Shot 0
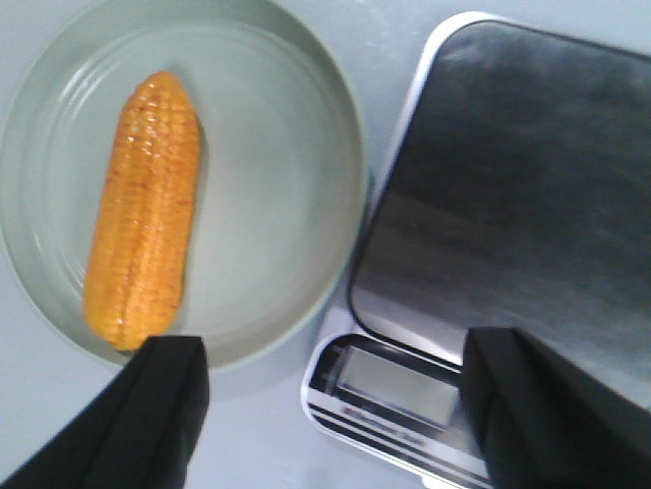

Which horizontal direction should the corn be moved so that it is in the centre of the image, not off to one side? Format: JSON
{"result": "right"}
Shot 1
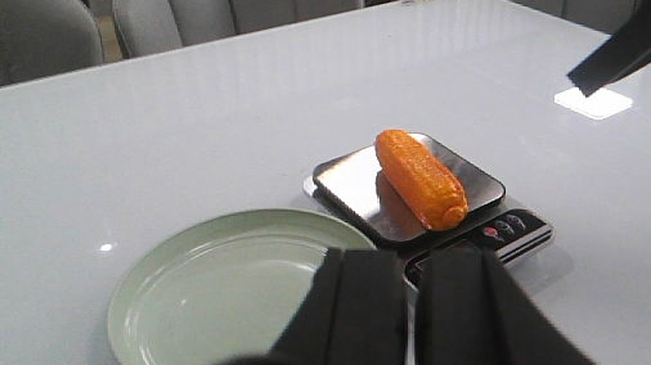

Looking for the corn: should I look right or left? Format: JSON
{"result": "right"}
